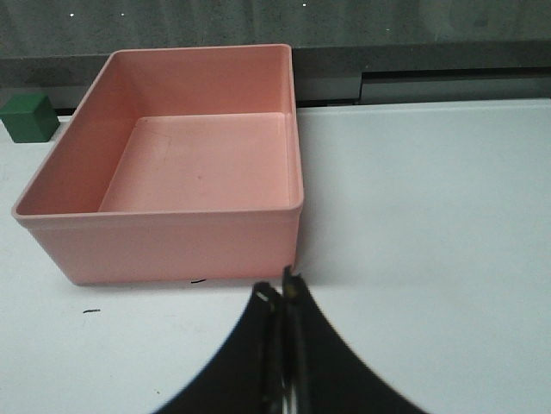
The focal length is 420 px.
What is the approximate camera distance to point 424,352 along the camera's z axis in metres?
0.353

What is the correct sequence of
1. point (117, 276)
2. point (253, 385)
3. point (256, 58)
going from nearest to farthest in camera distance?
1. point (253, 385)
2. point (117, 276)
3. point (256, 58)

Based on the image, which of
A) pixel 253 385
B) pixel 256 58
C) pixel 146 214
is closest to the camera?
pixel 253 385

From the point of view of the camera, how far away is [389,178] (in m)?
0.517

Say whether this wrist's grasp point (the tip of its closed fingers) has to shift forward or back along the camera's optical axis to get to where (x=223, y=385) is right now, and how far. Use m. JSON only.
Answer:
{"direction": "back", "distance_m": 0.048}

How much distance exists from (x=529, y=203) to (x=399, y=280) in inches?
7.65

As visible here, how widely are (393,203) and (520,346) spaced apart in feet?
0.608

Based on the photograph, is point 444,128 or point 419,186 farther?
point 444,128

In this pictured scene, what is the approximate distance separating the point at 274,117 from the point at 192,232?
1.012ft

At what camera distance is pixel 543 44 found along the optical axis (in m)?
0.576

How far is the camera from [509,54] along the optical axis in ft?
1.920

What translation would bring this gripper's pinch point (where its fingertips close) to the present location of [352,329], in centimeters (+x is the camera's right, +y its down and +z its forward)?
(6.6, 8.3, 25.4)

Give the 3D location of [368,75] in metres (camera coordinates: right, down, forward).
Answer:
(0.140, -0.177, 0.620)

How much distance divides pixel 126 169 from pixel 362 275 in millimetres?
320

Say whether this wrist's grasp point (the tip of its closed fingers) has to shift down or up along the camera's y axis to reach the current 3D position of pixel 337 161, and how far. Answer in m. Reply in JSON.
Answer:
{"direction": "up", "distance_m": 0.077}

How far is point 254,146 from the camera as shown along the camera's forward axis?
56.9 centimetres

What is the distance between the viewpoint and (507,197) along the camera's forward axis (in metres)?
0.485

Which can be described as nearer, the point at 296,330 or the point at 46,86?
the point at 296,330

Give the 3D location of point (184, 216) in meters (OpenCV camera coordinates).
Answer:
(-0.071, 0.015, 0.341)

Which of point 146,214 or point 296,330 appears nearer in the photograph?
point 296,330

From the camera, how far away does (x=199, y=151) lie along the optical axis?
0.564m

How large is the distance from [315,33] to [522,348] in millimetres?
467

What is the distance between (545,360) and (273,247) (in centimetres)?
23.8

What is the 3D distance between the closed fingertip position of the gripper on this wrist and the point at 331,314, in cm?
27.9

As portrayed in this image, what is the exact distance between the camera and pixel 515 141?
0.562m

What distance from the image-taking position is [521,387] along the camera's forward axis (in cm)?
32.9

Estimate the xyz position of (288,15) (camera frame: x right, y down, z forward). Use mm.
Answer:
(25, -283, 665)
